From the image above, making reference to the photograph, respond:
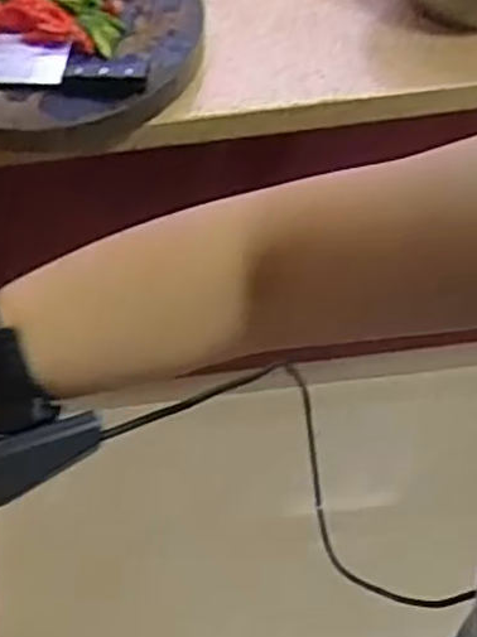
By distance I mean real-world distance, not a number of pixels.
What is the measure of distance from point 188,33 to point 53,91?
0.199 meters

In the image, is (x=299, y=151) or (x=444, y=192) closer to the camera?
(x=444, y=192)

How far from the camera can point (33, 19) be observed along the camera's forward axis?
102.4 cm

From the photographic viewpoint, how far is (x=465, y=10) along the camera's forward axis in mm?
1093

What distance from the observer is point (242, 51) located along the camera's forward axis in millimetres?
1087

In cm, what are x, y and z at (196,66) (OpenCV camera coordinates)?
(-5.3, -30.3, 103.1)

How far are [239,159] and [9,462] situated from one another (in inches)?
29.84

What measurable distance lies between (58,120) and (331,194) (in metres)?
0.634

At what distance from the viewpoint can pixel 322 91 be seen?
1.052m

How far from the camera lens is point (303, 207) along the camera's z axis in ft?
1.339

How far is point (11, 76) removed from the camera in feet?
3.280

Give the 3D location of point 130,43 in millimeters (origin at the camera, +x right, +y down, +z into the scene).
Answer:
(-132, -333, 1030)

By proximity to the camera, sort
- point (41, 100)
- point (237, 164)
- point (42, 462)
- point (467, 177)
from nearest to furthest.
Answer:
1. point (467, 177)
2. point (42, 462)
3. point (41, 100)
4. point (237, 164)

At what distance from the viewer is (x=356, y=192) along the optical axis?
402 mm

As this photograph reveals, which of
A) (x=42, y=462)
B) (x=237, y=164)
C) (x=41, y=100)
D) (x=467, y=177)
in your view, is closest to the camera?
(x=467, y=177)

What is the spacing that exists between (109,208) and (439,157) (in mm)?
805

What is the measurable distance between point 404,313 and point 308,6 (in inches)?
34.11

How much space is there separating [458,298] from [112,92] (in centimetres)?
67.8

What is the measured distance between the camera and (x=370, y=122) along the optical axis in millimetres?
1102

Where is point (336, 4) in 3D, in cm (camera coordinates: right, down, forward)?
(12.6, -41.8, 117.2)

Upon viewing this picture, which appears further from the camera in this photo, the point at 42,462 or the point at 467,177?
the point at 42,462

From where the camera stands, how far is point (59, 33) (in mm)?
1022
